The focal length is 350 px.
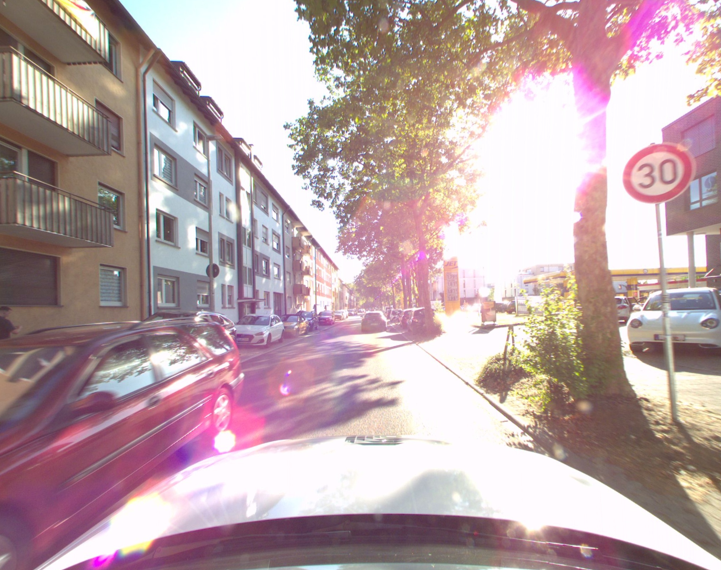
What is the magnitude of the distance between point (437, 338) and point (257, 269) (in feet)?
57.9

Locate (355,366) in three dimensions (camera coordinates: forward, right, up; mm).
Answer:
(9074, -135, -2143)

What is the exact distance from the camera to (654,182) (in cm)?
355

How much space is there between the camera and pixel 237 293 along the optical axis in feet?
77.8

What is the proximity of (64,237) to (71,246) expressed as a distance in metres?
1.49

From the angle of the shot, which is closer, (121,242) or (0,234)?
(0,234)

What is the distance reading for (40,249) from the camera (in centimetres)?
999

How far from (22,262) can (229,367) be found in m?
9.17

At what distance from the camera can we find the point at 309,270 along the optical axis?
148 ft

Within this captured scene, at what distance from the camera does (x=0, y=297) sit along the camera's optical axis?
892 cm

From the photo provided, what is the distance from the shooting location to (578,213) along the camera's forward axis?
4596 mm

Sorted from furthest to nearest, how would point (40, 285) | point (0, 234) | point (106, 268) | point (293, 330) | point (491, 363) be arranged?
point (293, 330), point (106, 268), point (40, 285), point (0, 234), point (491, 363)

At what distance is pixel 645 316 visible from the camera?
8.41m

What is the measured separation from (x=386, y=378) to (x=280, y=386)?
2.23 metres

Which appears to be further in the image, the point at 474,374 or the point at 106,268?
the point at 106,268

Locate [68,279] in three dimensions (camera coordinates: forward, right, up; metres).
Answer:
(10.76, -8.86, 0.14)

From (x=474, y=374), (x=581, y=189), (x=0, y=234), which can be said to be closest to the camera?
(x=581, y=189)

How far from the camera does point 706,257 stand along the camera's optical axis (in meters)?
27.8

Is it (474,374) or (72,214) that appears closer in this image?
(474,374)

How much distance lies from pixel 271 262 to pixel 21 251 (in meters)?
22.7

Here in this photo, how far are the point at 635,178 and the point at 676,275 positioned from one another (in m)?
57.8

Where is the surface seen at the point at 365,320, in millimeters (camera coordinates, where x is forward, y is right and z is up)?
(23148, 379, -2378)

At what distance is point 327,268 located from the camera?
73.5m
